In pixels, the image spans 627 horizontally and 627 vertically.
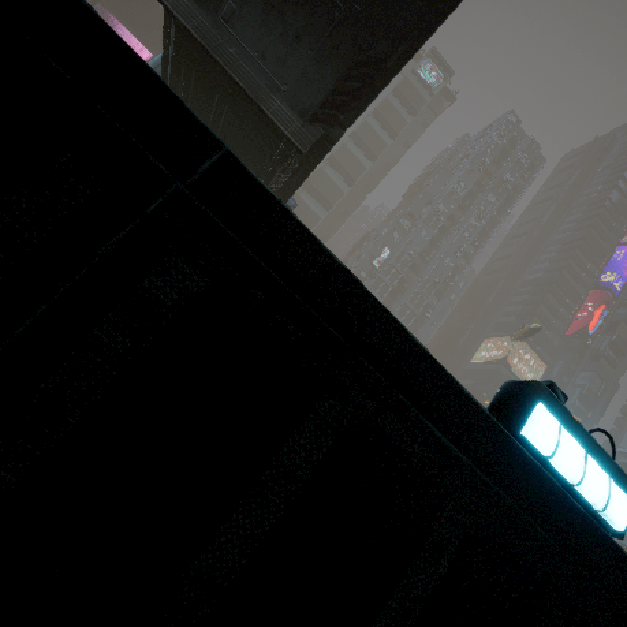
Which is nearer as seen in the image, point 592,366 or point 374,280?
point 374,280

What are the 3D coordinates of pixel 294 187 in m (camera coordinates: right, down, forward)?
(-0.65, -4.37, 15.74)

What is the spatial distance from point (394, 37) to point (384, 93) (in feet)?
246

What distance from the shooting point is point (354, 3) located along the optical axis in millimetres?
10094

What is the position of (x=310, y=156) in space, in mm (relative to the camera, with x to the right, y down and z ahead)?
(-61, -4742, 13695)

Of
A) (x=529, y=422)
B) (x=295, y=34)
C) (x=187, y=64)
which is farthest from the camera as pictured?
(x=187, y=64)

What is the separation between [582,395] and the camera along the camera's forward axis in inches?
2839

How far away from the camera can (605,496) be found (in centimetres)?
272

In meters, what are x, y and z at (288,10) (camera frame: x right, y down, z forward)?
(-0.55, -6.93, 10.60)

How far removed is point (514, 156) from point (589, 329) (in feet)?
113

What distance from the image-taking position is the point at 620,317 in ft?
258

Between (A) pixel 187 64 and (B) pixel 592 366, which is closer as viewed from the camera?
(A) pixel 187 64

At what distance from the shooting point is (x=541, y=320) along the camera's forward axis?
79.0m

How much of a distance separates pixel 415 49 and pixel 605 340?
83.9m

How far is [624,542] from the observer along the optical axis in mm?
55302

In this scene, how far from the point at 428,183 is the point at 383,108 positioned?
50.9 ft

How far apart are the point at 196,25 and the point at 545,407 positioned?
12135 millimetres

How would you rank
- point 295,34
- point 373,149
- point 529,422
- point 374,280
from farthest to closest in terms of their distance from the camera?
point 373,149
point 374,280
point 295,34
point 529,422

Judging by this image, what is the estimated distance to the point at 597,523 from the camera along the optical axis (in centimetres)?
274

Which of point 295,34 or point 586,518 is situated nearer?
point 586,518

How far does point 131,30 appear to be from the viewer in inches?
2167

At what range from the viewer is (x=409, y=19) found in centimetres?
998

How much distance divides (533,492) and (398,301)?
67649 mm
